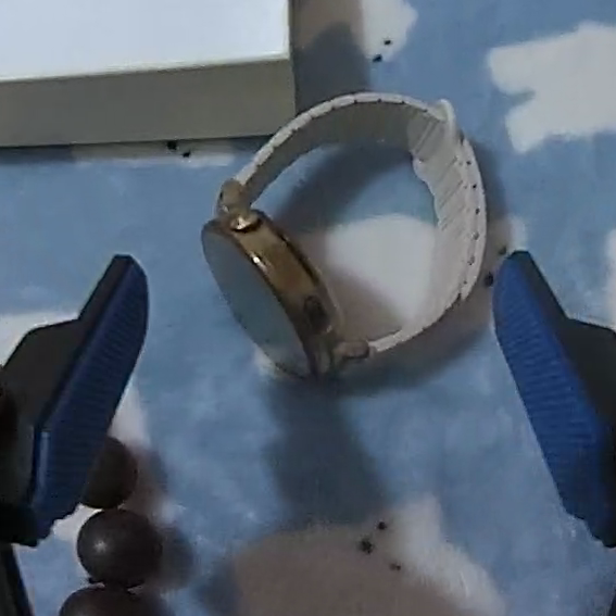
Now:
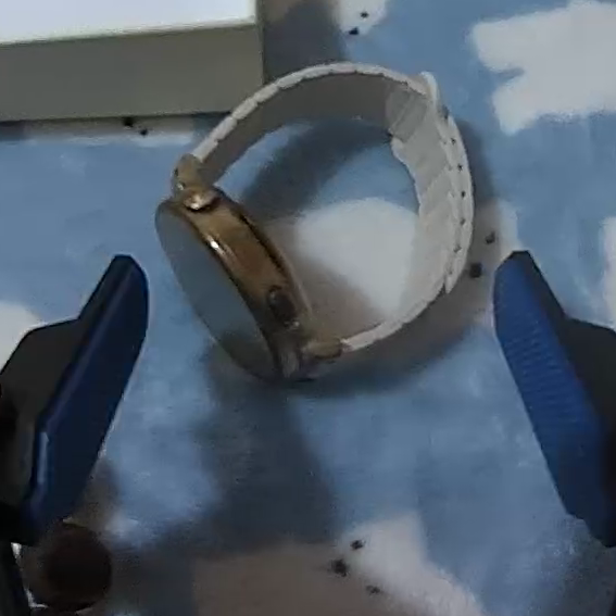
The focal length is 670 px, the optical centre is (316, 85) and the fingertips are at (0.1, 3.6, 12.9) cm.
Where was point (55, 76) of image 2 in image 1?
[104, 105]
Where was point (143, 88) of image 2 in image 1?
[185, 114]
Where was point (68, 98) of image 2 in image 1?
[114, 124]
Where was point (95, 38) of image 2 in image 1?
[139, 72]
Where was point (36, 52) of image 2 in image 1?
[87, 85]
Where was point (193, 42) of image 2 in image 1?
[230, 75]
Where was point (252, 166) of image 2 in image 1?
[287, 186]
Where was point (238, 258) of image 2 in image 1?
[278, 271]
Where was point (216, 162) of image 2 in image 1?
[256, 185]
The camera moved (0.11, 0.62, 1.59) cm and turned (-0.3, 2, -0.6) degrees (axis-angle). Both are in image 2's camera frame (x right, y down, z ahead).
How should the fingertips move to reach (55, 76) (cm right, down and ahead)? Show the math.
Same point in image 1: (104, 105)
Lens distortion: too large to triangulate
Depth by eye ≈ 15.6 cm
Right of the camera ≈ -6.4 cm
Down from the camera ≈ -0.2 cm
From the fingertips = (right, down, depth) - fingertips = (-6.4, -0.2, 15.6) - (0.1, 3.6, 12.9) = (-6.5, -3.8, 2.7) cm
Between the fingers? no
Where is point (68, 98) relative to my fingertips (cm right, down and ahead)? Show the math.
Same point in image 1: (114, 124)
Lens distortion: too large to triangulate
Depth by eye ≈ 16.3 cm
Right of the camera ≈ -6.3 cm
Down from the camera ≈ 0.3 cm
From the fingertips = (right, down, depth) - fingertips = (-6.3, 0.3, 16.3) - (0.1, 3.6, 12.9) = (-6.4, -3.3, 3.4) cm
Between the fingers? no
